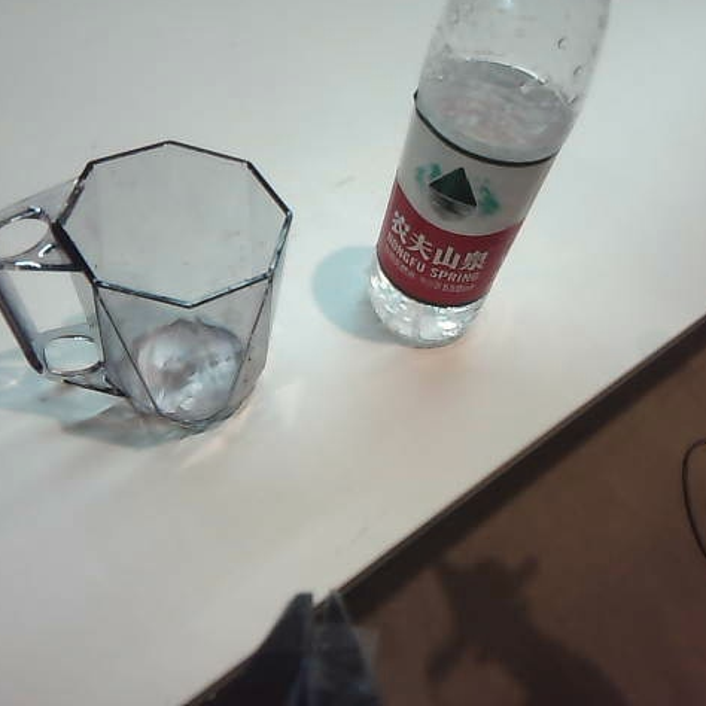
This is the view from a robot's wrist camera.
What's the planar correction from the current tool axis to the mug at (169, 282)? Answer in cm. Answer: Left 8.8 centimetres / down 4.0 centimetres.
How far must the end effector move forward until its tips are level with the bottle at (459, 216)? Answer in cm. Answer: 20.0 centimetres.
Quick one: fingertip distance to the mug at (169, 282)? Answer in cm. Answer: 23.3 centimetres.
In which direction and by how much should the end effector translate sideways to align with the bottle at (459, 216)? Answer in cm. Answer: Right 3.8 centimetres.
